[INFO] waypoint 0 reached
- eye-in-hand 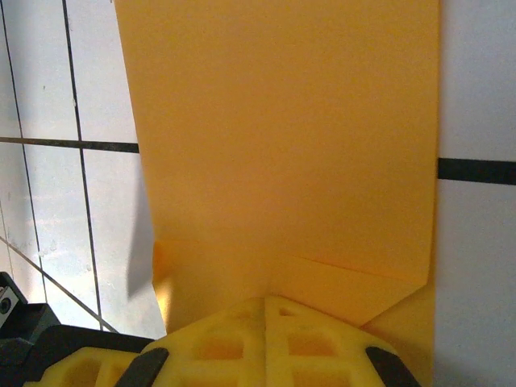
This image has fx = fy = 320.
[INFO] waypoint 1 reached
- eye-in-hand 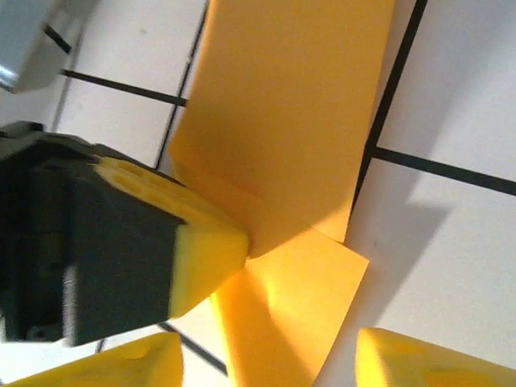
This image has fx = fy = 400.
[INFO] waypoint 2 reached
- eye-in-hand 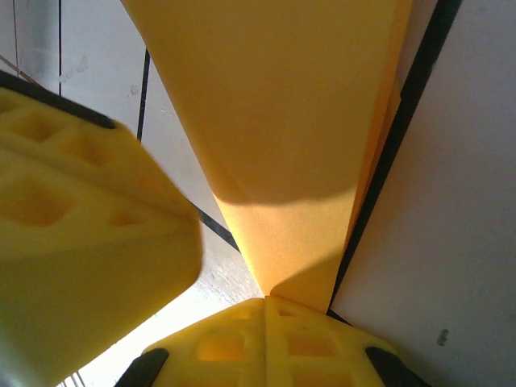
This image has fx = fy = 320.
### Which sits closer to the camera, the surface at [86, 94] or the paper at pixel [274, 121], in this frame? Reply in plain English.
Looks like the paper at pixel [274, 121].

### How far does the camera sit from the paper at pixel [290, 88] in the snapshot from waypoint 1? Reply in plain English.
16.0 centimetres, roughly.

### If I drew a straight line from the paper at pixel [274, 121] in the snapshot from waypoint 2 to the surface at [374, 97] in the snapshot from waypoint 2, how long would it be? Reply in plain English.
Just about 2.2 centimetres.

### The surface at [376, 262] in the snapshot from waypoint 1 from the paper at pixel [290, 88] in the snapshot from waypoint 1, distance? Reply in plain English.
About 7.5 centimetres, straight-line.

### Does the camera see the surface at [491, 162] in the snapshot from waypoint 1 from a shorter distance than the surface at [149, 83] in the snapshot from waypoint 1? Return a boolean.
True

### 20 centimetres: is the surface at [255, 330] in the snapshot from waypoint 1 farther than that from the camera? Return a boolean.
False

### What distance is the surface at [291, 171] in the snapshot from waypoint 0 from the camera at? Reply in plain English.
8.1 centimetres or so.

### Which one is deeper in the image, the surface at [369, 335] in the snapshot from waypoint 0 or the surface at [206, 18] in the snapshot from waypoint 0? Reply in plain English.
The surface at [206, 18] in the snapshot from waypoint 0 is further away.

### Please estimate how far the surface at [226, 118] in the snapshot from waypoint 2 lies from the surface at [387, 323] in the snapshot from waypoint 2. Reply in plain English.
It's about 6.1 centimetres.

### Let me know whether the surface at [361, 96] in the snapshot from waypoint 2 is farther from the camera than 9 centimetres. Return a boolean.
False

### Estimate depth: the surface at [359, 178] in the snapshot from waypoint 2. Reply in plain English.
6.6 centimetres or so.

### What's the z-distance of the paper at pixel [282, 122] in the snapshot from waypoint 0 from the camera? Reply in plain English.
8.0 centimetres.

